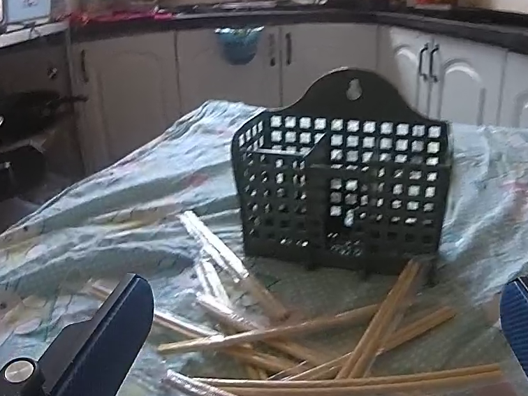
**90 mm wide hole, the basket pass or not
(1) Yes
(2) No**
(2)

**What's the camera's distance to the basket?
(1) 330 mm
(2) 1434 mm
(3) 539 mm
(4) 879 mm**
(1)

